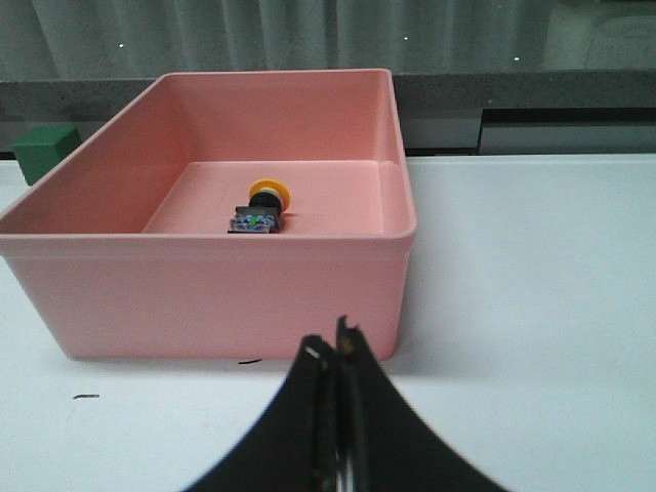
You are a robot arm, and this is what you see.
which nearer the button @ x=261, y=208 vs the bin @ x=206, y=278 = the bin
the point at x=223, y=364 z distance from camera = 32.5cm
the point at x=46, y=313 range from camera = 30.5cm
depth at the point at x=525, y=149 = 58.0cm
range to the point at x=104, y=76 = 55.3cm
